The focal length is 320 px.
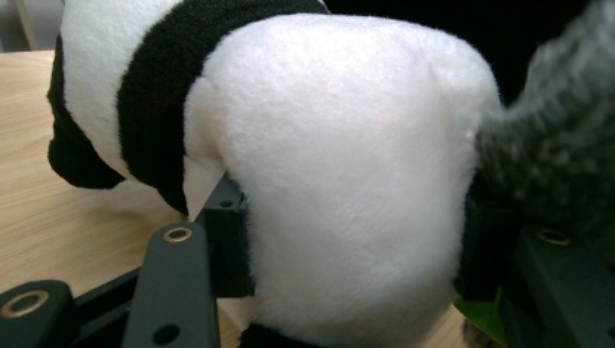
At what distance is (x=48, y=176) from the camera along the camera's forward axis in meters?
0.214

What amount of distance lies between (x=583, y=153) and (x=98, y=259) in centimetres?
22.2

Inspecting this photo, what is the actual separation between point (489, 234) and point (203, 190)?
7.7 cm

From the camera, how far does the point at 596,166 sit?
0.239 ft

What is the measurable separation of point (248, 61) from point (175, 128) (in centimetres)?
3.5

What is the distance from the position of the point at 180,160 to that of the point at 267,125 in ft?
0.139

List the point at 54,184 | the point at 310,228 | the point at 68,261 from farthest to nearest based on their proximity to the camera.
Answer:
the point at 54,184 > the point at 68,261 > the point at 310,228

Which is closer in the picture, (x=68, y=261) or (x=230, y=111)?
(x=230, y=111)

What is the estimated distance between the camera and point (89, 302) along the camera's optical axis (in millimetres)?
64

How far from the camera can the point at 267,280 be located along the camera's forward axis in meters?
0.083

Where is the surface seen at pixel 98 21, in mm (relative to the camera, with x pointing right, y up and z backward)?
(-61, 45, -94)

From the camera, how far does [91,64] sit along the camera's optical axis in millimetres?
96

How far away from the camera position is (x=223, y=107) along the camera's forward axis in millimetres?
81

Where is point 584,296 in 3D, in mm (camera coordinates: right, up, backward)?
(46, -20, -52)

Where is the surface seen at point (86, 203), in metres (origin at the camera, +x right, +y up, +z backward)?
(-0.143, -0.019, -0.208)

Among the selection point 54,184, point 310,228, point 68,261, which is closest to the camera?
point 310,228

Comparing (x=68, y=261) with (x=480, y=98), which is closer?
(x=480, y=98)

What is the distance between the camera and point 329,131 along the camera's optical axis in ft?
0.245

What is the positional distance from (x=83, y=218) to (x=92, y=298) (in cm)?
16.6

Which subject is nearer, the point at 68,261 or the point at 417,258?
the point at 417,258

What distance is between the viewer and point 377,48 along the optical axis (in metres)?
0.079

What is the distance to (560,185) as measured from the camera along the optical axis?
0.260 feet

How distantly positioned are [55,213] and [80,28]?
15.1 centimetres
